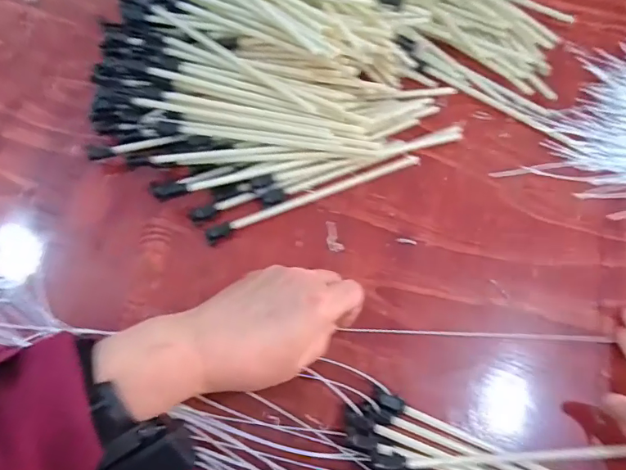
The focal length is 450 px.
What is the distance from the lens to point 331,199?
40.5 centimetres

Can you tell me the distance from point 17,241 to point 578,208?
0.478 metres

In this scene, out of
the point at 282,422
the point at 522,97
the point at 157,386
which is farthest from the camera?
the point at 522,97

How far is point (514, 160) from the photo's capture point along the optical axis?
420mm

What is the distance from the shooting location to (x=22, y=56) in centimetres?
46.4

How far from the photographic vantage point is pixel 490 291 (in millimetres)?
373

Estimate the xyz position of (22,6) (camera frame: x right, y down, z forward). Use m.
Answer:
(-0.305, -0.240, 0.476)

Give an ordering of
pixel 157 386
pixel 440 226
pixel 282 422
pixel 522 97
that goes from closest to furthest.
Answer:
pixel 157 386 → pixel 282 422 → pixel 440 226 → pixel 522 97

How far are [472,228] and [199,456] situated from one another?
0.278 m

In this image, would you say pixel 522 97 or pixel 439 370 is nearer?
pixel 439 370

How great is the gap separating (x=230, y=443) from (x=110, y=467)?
0.083 metres

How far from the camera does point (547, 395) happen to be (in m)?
0.341

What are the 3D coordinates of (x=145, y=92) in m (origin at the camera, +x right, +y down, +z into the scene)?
(-0.149, -0.127, 0.402)

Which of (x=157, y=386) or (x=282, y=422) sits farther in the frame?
(x=282, y=422)

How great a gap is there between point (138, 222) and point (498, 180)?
318mm

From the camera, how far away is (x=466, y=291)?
1.227 ft

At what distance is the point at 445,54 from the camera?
44.6 cm

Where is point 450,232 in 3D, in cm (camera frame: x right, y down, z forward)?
(11.8, -0.3, 39.1)

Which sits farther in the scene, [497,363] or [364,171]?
[364,171]

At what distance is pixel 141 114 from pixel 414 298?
288 millimetres

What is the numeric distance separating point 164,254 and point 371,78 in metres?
0.254

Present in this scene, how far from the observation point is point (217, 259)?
38.1 centimetres

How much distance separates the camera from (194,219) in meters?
0.386
